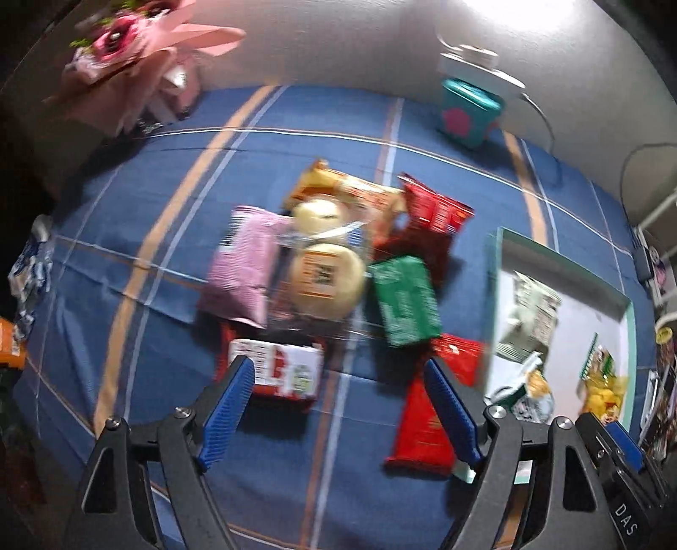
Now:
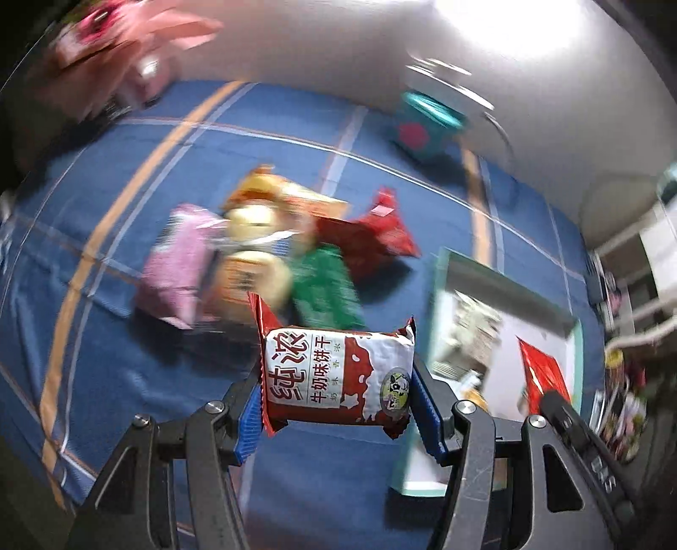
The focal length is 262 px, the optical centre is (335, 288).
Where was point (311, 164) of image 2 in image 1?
[362, 157]
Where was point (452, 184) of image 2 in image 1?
[501, 167]
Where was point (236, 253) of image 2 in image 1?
[309, 246]
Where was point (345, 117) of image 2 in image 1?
[385, 109]
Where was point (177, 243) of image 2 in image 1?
[242, 242]
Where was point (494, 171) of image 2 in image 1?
[537, 151]
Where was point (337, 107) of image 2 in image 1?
[376, 101]
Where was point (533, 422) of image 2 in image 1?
on the gripper
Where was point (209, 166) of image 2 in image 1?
[261, 167]
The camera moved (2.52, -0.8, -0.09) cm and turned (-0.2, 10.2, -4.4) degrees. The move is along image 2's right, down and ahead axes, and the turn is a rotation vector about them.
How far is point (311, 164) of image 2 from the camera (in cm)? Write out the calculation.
Same point in image 1: (362, 157)
Lens distortion: too large to triangulate
Depth: about 29.2 cm
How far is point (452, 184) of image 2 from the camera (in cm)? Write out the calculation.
Same point in image 1: (501, 167)
Lens distortion: too large to triangulate
Depth: about 34.1 cm
